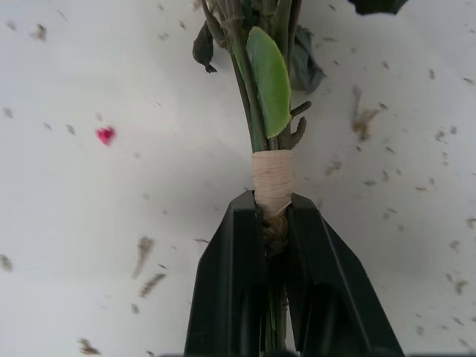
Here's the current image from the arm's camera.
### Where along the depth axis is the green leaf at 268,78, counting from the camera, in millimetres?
Somewhere near 80 mm.

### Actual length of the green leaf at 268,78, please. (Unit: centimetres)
My estimate is 3 cm.

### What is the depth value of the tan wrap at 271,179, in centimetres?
The depth is 8 cm.

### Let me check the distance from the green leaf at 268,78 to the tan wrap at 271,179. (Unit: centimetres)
About 3 cm.

